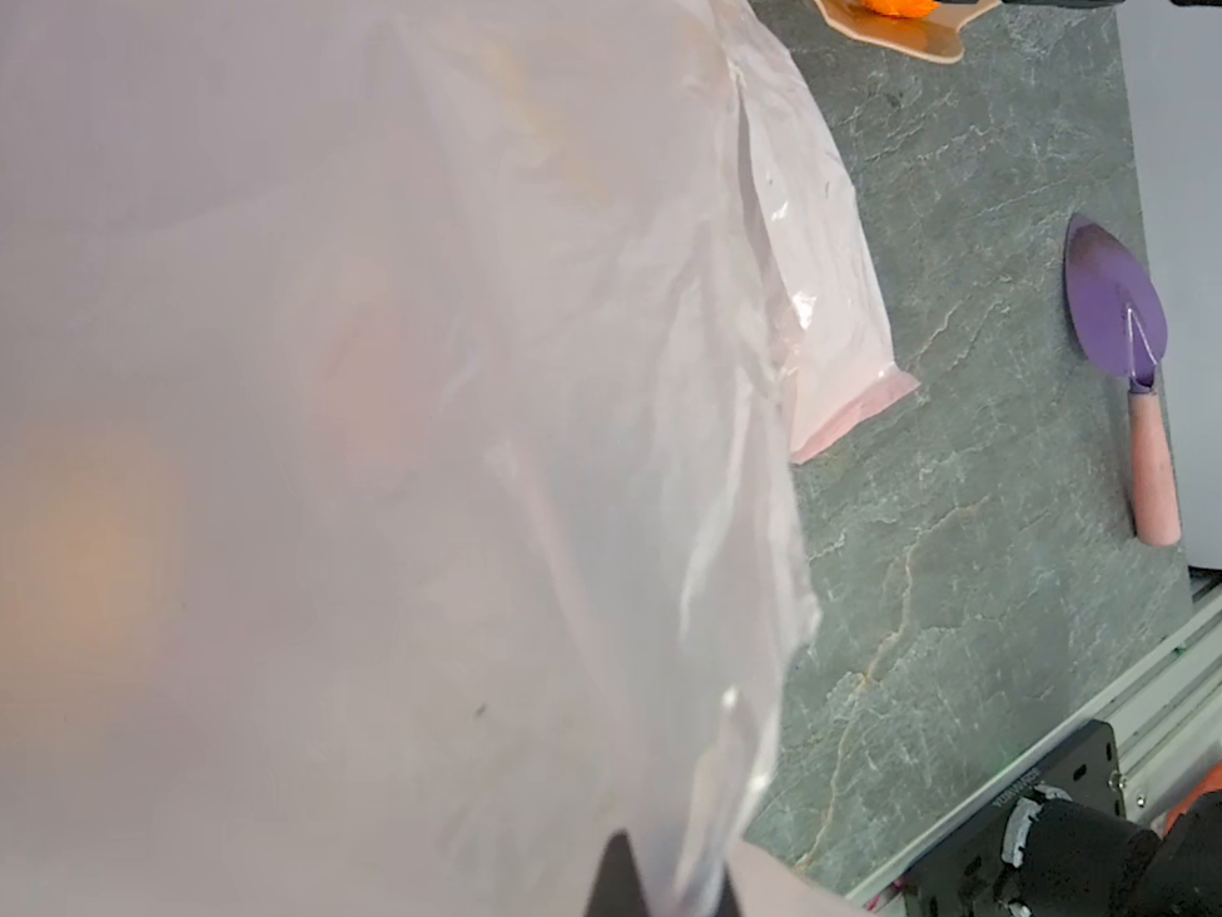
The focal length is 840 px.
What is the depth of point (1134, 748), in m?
0.560
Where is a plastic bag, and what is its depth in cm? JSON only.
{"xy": [114, 544], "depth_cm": 24.4}
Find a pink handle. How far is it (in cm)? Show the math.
Location: (1148, 439)
Edges: (1142, 394), (1159, 545)
Size in the image = sqrt((1159 - 1142)^2 + (545 - 394)^2) = 152 px
Real size ≈ 9.8 cm
Distance from the camera = focal length * real size / size in the image = 840 * 9.8 / 152 = 54.2 cm
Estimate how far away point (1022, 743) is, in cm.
49.6
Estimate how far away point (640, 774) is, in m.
0.098
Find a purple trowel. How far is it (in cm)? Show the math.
Location: (1116, 303)
Edges: (1087, 218), (1180, 522)
Size in the image = sqrt((1180 - 1087)^2 + (522 - 218)^2) = 318 px
Real size ≈ 20.5 cm
Distance from the camera = focal length * real size / size in the image = 840 * 20.5 / 318 = 54.2 cm
